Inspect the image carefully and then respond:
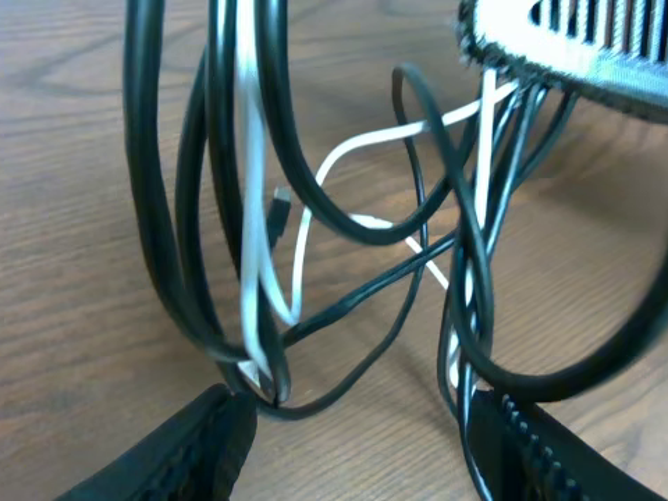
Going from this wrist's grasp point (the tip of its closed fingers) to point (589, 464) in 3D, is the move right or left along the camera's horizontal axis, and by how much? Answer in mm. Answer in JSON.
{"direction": "right", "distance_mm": 30}

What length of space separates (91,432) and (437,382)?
0.200 metres

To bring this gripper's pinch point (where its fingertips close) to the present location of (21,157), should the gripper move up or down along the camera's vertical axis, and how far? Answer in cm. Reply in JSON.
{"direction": "up", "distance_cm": 9.7}

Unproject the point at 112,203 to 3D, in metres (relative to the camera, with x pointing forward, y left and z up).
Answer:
(0.315, 0.149, 0.031)

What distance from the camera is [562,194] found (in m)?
0.385

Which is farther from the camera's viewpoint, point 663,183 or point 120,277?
point 663,183

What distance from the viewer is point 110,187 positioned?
321 mm

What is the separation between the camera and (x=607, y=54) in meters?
0.113

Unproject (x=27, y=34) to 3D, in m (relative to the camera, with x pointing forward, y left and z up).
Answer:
(0.374, 0.244, 0.172)

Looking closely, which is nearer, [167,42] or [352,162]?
[352,162]

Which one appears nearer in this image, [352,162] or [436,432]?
[436,432]

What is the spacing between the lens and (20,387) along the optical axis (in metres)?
0.253

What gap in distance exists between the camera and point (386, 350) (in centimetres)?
29.3

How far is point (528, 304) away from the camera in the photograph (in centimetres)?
32.7

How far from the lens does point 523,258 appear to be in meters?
0.346

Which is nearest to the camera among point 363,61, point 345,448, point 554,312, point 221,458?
point 221,458

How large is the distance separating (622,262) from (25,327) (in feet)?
1.402

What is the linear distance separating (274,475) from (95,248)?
179 mm

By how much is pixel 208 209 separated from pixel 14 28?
229mm

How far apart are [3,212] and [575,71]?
33.1 centimetres

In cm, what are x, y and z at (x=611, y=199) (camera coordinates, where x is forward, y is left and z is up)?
(39.3, -25.2, 4.6)

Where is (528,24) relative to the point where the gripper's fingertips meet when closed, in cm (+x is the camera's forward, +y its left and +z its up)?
(2.1, -4.6, 9.4)

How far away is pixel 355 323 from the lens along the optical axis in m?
0.299

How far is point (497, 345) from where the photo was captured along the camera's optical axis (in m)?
0.307

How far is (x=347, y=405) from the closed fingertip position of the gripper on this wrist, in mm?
188

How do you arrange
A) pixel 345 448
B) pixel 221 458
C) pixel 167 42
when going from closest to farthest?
pixel 221 458, pixel 345 448, pixel 167 42

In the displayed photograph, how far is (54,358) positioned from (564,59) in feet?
0.934
